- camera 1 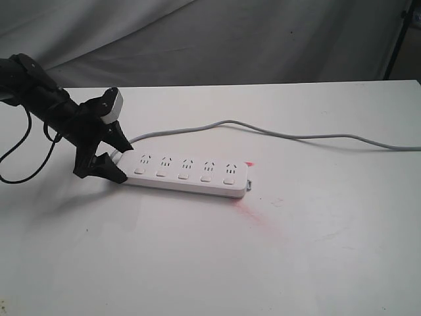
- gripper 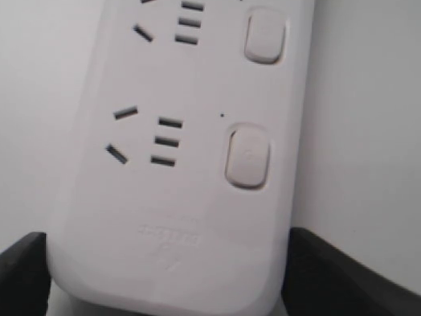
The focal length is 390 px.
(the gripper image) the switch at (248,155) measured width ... 0.5 inches.
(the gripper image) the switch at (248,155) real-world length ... 0.7 inches.
